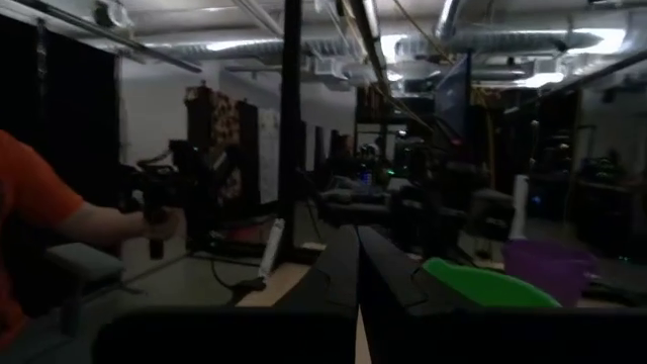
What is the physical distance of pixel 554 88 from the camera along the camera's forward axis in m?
4.839

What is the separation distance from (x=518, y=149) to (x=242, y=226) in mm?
4273

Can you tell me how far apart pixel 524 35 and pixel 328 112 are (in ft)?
9.763

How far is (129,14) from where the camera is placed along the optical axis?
4576 millimetres

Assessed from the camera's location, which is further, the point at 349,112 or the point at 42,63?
the point at 349,112

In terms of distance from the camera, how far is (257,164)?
4711 millimetres

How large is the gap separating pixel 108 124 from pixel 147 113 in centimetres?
289.6

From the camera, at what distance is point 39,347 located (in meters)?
1.750

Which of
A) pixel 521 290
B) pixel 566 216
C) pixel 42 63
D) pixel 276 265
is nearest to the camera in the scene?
pixel 521 290

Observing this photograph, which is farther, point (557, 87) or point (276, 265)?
point (557, 87)

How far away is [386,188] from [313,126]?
446.6 centimetres

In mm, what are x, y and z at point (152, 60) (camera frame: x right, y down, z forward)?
(-2647, -1881, 4954)

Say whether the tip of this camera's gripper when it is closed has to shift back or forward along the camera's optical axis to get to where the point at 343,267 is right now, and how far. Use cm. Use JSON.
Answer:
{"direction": "back", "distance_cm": 3.5}

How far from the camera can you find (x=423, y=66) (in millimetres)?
5199

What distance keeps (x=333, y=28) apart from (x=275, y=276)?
4.478 meters

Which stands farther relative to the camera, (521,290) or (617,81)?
(617,81)

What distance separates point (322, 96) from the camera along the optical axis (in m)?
5.614

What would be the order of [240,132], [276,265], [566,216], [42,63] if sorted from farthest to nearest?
1. [566,216]
2. [240,132]
3. [42,63]
4. [276,265]

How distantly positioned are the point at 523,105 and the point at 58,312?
5946 millimetres

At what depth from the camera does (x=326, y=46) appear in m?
4.949

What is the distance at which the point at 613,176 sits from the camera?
436.3 centimetres

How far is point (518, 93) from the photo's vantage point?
16.459 ft

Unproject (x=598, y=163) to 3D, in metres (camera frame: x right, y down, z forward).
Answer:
(3.799, -0.282, 4.505)

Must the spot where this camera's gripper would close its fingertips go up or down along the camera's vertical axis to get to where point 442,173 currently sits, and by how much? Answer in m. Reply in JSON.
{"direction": "up", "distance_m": 0.037}

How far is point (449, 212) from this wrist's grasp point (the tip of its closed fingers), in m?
0.493

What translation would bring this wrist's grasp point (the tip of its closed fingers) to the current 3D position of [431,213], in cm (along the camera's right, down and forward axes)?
(16.4, 3.2, 43.4)

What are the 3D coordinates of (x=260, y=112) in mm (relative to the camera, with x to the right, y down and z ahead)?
(-953, -1032, 4774)
